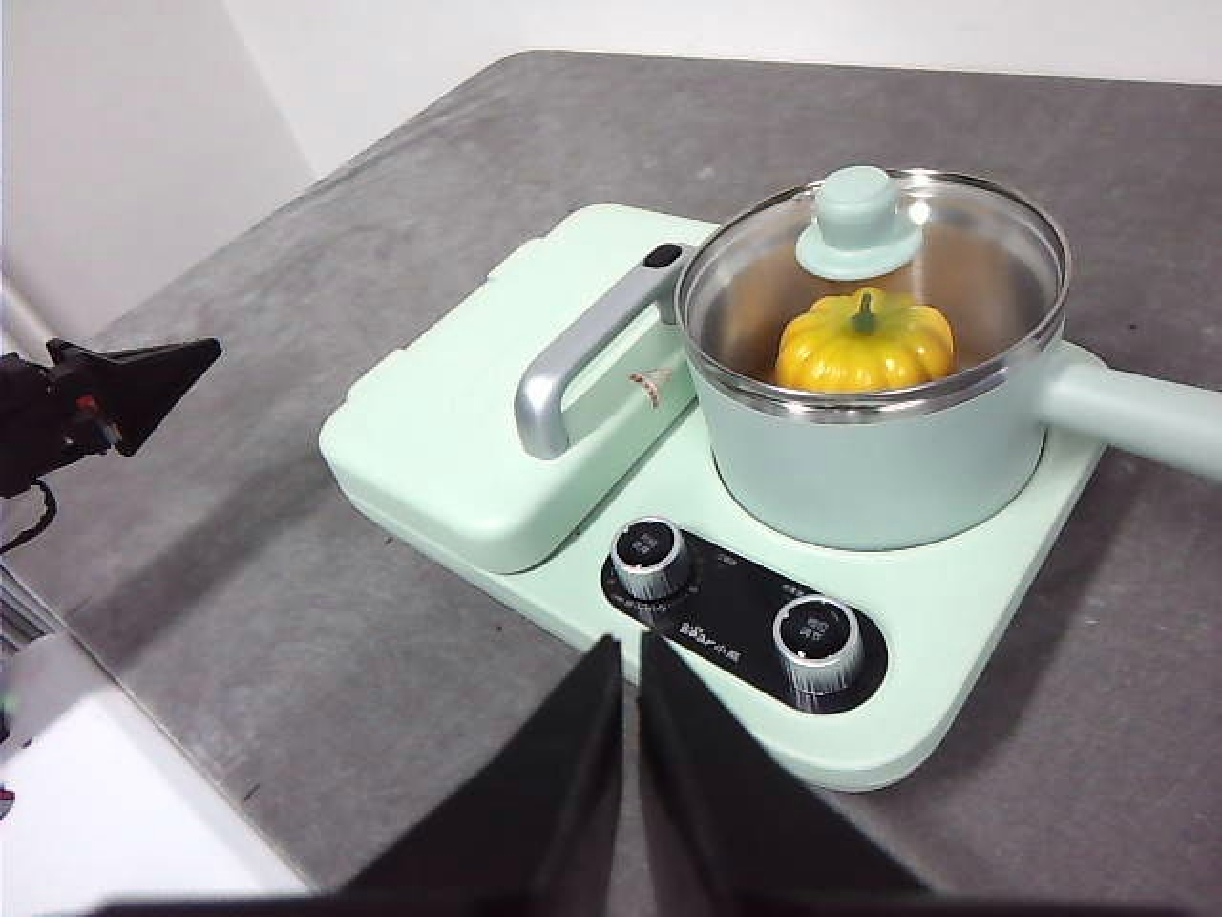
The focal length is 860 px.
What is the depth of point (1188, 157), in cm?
59.1
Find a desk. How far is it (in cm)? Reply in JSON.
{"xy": [289, 631], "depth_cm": 50.1}
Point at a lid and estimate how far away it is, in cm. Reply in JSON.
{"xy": [869, 239], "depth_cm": 33.1}
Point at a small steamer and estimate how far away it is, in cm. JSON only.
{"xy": [881, 449], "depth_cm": 32.9}
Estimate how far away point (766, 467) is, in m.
0.36
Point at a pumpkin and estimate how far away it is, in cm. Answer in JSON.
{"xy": [865, 341], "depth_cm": 38.9}
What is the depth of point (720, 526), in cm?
40.4
